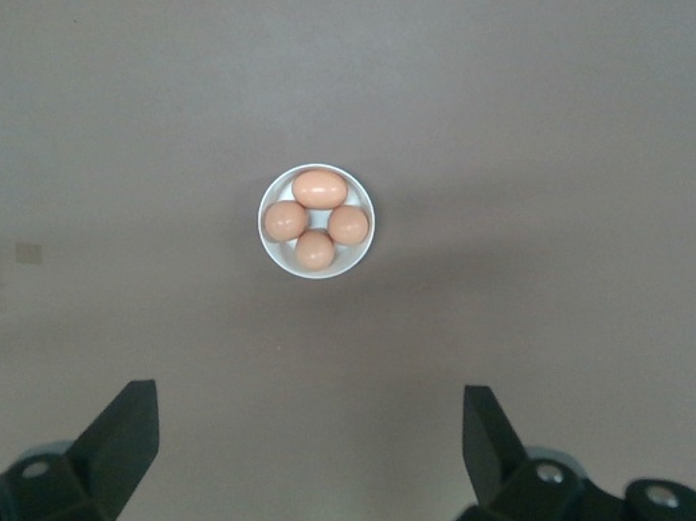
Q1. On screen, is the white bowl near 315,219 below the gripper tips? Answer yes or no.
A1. No.

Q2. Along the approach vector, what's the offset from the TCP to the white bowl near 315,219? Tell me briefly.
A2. Close to 388 millimeters.

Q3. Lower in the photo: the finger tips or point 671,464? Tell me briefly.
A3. In the photo, point 671,464 appears lower than the finger tips.

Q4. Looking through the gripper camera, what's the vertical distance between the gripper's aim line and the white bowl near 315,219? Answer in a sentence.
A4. Go 2 millimeters up.

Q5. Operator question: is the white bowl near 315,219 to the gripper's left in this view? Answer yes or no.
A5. yes

